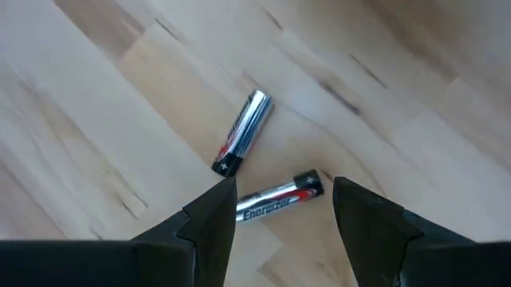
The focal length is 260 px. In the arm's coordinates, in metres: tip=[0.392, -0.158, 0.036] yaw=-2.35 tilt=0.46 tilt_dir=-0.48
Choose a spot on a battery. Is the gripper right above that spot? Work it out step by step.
Battery: at (275, 198)
Where the gripper would land: (287, 183)
Error right in the picture ≈ -0.006 m
Error up in the picture ≈ -0.008 m
Picture right, in the arm's axes = (cos(yaw), sin(yaw)) = (cos(-2.35), sin(-2.35)) = (-0.703, -0.711)
Picture up, in the arm's axes = (-sin(yaw), cos(yaw)) = (0.711, -0.703)
Move = error right × picture right + error up × picture up = -0.006 × (-0.703, -0.711) + (-0.008) × (0.711, -0.703) = (-0.001, 0.010) m
Target = tip + move = (0.392, -0.158) + (-0.001, 0.010) = (0.391, -0.148) m
Distance to move = √((-0.001)² + 0.010²) = 0.010 m
Lined up (within 0.02 m)? 0.010 < 0.02, so yes
